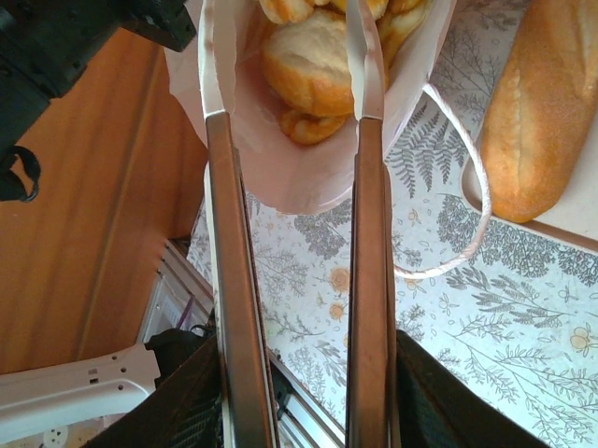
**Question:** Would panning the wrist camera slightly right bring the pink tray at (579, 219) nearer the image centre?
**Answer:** yes

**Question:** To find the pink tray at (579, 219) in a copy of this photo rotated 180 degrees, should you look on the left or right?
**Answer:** left

